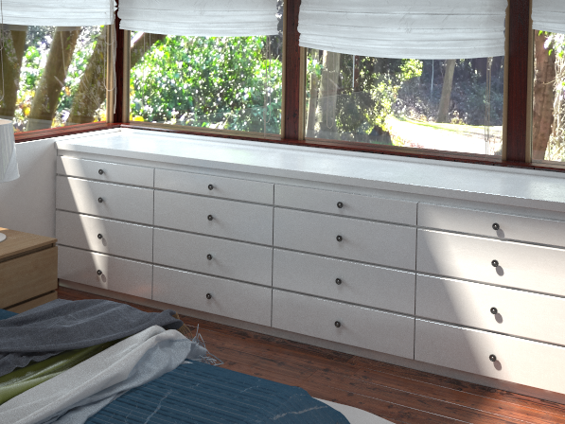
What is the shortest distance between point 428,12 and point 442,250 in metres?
1.31

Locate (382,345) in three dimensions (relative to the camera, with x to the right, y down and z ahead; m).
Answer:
(0.48, 0.62, 4.16)

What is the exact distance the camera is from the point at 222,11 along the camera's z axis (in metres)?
5.01

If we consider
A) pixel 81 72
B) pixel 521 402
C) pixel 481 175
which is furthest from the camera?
pixel 81 72

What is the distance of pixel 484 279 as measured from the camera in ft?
12.6

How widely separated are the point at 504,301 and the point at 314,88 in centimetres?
174

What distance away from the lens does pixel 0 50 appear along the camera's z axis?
4726 millimetres

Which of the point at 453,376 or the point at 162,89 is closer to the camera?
the point at 453,376

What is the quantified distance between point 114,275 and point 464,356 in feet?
6.79

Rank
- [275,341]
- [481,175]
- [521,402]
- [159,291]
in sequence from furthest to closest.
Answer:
[159,291] → [275,341] → [481,175] → [521,402]

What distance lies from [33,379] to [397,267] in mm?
1744

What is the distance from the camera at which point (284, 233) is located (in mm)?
4323

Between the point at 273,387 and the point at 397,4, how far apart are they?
225 cm

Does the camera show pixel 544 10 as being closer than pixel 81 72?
Yes

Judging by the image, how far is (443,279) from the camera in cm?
394

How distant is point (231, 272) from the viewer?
4.54 m

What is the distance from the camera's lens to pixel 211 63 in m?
5.22

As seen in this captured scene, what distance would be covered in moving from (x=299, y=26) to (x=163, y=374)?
2.27 m

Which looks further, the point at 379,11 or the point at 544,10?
the point at 379,11

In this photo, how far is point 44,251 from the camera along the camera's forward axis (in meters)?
4.23

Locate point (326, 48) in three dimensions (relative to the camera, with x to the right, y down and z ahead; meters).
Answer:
(0.25, -0.93, 4.69)

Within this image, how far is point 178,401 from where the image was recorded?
121 inches

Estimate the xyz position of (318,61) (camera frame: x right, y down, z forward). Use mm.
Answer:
(213, -879, 4838)
